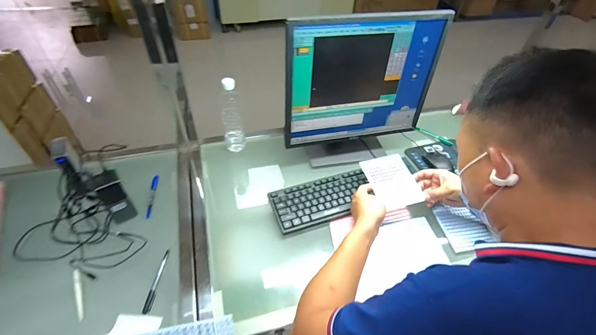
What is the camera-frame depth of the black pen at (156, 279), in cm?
63.9
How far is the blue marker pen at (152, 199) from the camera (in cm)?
79.0
